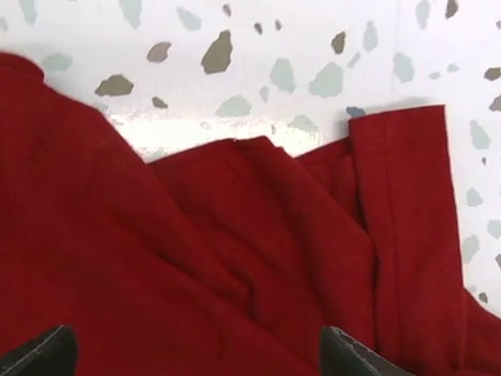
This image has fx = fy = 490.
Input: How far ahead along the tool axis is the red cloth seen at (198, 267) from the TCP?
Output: Approx. 9.1 centimeters.
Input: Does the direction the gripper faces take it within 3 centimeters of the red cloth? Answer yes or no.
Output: No.
